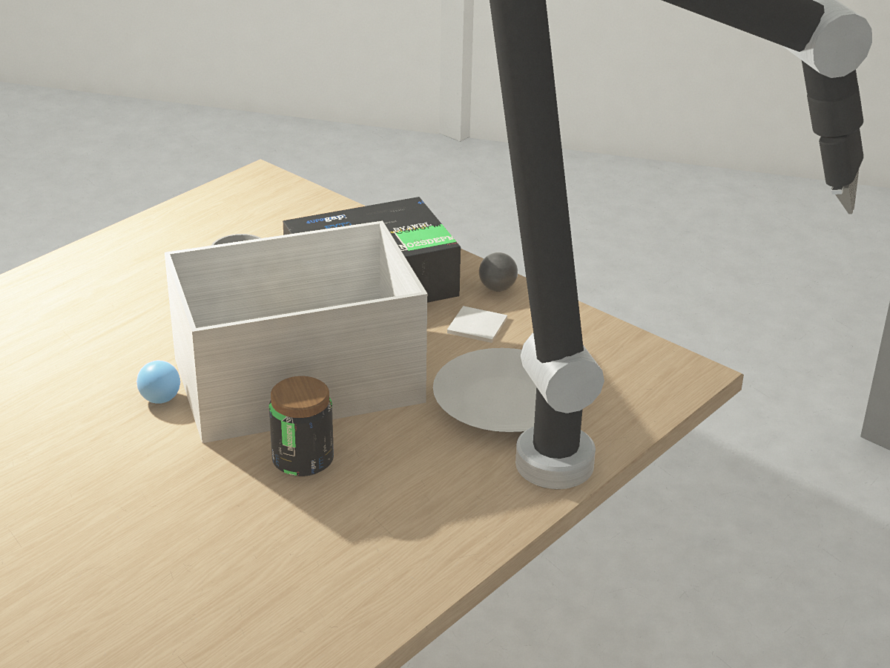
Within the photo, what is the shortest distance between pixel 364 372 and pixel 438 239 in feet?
1.08

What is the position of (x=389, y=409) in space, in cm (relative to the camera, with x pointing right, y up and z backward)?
(-7.4, -10.0, -193.1)

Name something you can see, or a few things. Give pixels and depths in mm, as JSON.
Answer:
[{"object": "plate", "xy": [488, 390], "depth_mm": 1963}]

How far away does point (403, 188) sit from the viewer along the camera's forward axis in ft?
13.83

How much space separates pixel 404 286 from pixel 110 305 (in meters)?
0.48

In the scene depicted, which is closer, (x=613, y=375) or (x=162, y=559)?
(x=162, y=559)

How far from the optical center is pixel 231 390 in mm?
1834

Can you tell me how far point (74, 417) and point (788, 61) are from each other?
2.81 m

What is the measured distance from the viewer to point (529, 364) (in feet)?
5.74

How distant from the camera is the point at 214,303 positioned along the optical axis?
78.20 inches

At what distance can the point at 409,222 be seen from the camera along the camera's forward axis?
2.18 metres

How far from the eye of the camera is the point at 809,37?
161.1 cm

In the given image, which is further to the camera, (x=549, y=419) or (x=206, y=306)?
(x=206, y=306)

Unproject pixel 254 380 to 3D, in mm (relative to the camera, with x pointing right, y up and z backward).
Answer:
(-240, -58, -1837)

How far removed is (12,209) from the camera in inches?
160.03

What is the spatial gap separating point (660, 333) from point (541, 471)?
1.86m

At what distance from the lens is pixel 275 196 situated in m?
2.43

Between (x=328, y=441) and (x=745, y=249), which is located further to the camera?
(x=745, y=249)
